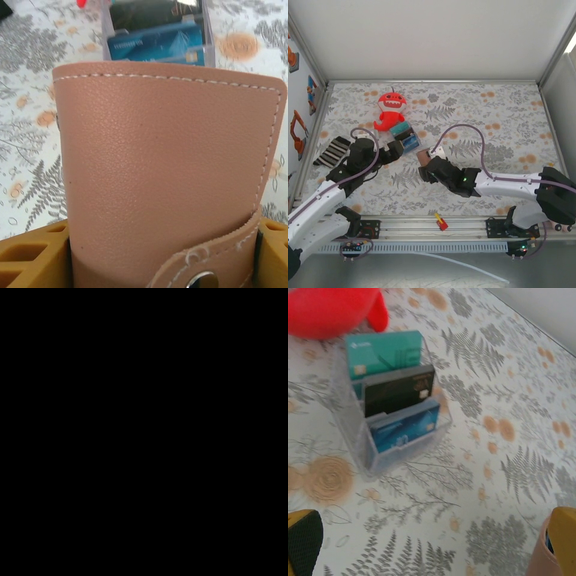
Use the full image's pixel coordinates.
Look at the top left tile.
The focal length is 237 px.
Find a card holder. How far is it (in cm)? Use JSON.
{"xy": [163, 161], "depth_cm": 6.1}
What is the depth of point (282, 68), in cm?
24.2
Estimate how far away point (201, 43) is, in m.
0.221
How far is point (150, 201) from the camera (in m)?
0.063
